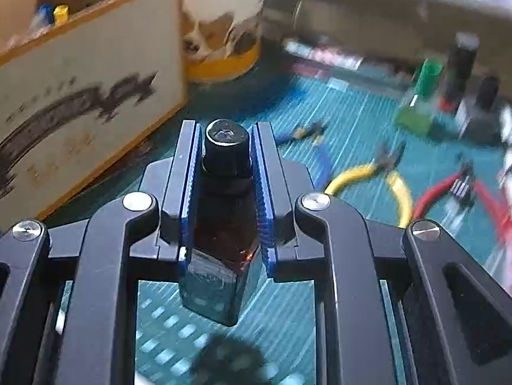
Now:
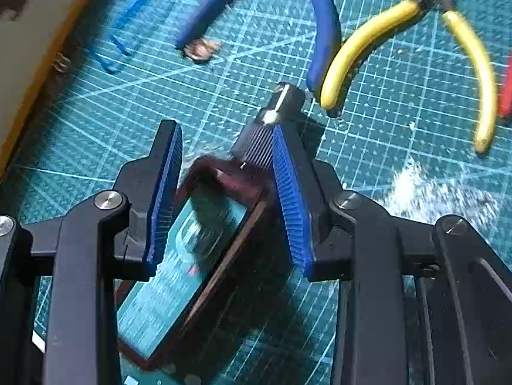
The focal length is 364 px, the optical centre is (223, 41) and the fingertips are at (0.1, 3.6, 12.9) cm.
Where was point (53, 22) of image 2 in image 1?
[151, 119]
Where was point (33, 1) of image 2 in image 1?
[148, 100]
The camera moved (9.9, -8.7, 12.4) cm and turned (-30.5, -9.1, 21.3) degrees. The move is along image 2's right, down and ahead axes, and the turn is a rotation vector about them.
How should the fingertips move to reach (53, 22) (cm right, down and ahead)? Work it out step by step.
In image 1: (151, 119)
Lens distortion: too large to triangulate
Depth ~ 23.3 cm
Right of the camera ~ -11.9 cm
Down from the camera ~ -1.3 cm
Offset = (right, down, depth) - fingertips = (-11.9, -1.3, 23.3) - (0.1, 3.6, 12.9) = (-12.0, -4.9, 10.4) cm
Between the fingers? no
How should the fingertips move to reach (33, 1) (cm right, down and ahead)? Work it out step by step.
In image 1: (148, 100)
Lens distortion: too large to triangulate
Depth ~ 21.5 cm
Right of the camera ~ -12.6 cm
Down from the camera ~ -2.6 cm
Offset = (right, down, depth) - fingertips = (-12.6, -2.6, 21.5) - (0.1, 3.6, 12.9) = (-12.7, -6.2, 8.6) cm
Between the fingers? no
